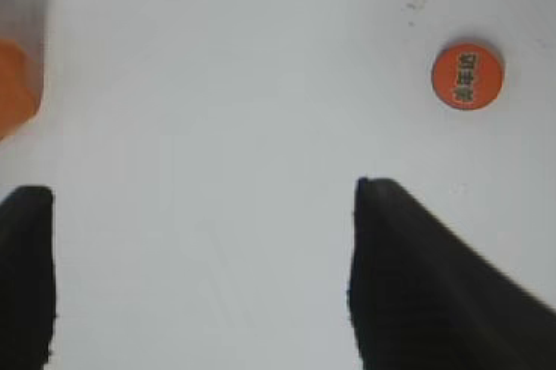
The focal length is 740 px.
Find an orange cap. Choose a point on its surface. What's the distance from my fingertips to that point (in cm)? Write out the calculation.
Where the fingertips would meet: pixel (204, 239), depth: about 12.1 cm
Orange cap: pixel (467, 72), depth: about 32.8 cm
Forward = object depth - fingertip depth = 32.8 - 12.1 = 20.7 cm
Right of the fingertips: about 11.4 cm
Down from the fingertips: about -3.1 cm
Distance = sqrt(forward^2 + right^2 + down^2) = sqrt(20.7^2 + 11.4^2 + (-3.1)^2) = 23.8 cm
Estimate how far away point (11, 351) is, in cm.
9.7
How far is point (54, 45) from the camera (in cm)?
41.7
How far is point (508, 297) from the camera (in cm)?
8.5
